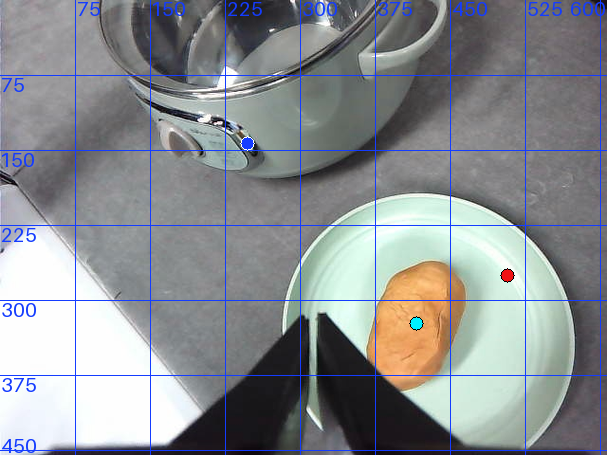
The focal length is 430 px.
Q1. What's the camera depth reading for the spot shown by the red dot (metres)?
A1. It's 0.320 m away.

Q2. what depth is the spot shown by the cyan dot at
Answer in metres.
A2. Around 0.276 m.

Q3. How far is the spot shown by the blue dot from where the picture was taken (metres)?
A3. 0.320 m.

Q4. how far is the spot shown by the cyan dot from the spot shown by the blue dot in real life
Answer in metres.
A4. Straight line: 0.176 m.

